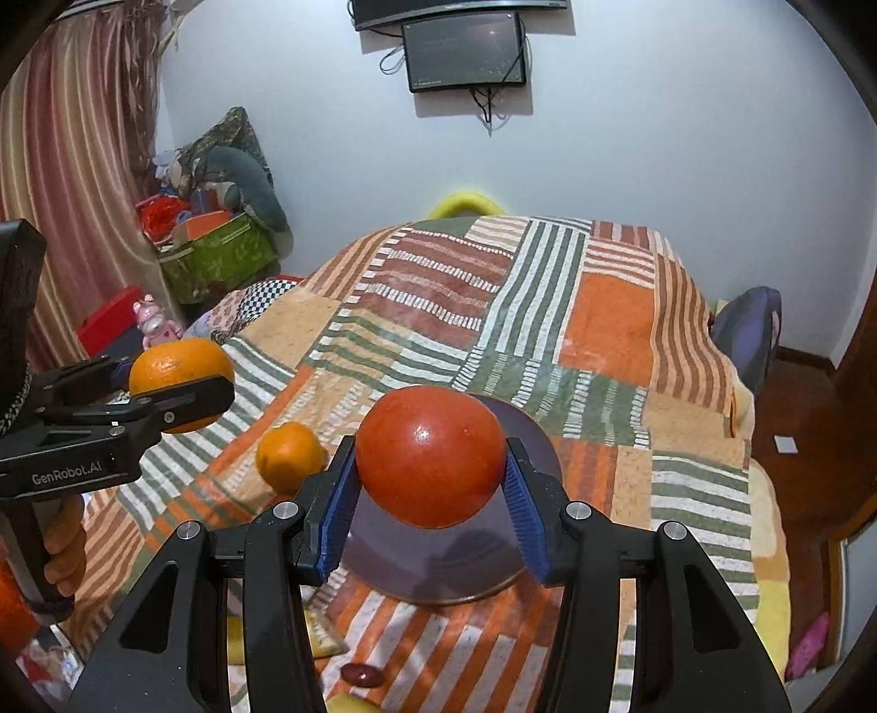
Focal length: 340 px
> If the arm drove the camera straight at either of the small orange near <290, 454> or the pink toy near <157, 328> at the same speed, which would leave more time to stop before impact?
the pink toy
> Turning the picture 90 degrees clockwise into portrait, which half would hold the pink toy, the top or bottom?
top
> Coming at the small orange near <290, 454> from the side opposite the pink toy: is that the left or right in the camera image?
right
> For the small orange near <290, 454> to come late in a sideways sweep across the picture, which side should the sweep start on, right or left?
right
